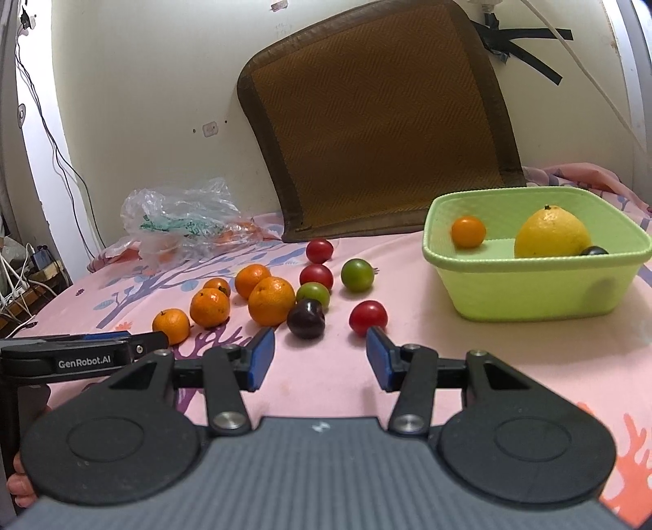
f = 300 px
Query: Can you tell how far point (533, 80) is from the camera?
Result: 30.3 centimeters from the camera.
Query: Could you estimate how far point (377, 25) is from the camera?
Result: Maybe 33.1 centimeters.
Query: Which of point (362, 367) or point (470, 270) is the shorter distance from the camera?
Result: Going with point (470, 270).
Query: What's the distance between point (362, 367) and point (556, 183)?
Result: The distance is about 38.1 centimeters.
